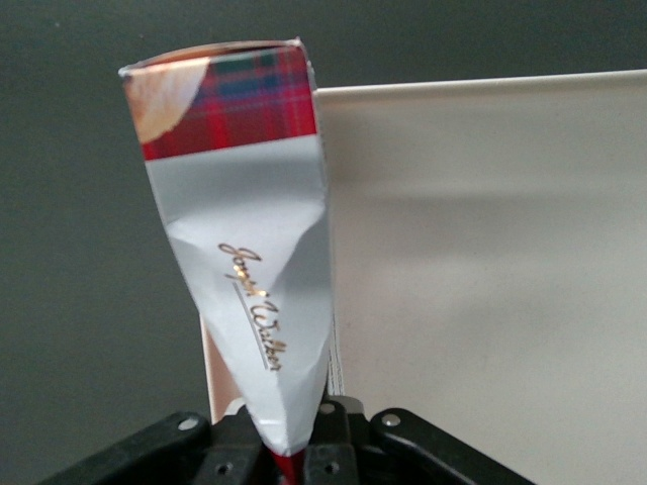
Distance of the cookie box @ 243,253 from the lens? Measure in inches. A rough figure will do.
4 in

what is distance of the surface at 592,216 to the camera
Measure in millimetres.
216 mm

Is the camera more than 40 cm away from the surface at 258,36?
no

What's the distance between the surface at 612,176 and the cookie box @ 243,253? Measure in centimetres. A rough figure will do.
21 cm

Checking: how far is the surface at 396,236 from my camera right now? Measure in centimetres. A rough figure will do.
22 cm

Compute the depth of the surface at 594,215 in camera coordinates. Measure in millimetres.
216 mm

